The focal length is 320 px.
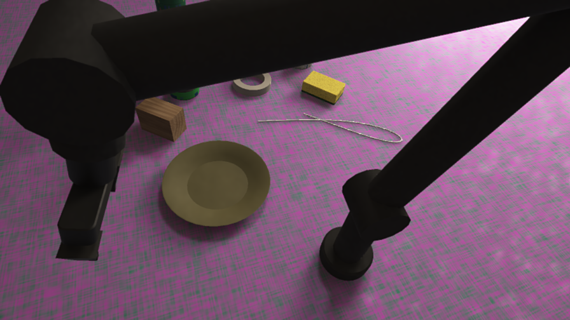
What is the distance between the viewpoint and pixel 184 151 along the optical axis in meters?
0.753

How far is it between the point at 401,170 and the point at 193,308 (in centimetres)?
42.0

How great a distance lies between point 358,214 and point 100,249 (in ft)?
1.590

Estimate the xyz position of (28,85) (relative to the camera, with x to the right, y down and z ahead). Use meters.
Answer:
(-0.160, -0.047, 0.200)

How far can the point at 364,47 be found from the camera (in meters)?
0.247

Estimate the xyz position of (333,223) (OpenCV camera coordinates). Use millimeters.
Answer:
(106, 138, 699)

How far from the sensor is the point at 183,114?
79.0 centimetres

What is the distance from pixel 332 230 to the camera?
0.649 m

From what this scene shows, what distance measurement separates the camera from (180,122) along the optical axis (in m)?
0.793

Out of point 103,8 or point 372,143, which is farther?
point 372,143

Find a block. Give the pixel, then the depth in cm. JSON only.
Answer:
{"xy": [161, 118], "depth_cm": 74.7}

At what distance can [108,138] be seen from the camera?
247mm

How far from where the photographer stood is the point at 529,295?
640mm

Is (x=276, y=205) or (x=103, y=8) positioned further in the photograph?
(x=276, y=205)

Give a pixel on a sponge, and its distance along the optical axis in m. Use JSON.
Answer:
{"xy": [323, 87], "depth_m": 0.946}

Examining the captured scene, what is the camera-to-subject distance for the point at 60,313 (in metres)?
0.532

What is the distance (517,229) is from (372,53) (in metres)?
0.736

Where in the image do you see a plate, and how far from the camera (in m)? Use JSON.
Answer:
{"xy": [215, 183], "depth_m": 0.728}

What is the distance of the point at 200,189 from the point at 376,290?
1.374 feet

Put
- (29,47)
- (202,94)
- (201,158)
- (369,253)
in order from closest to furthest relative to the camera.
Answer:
(29,47), (369,253), (201,158), (202,94)
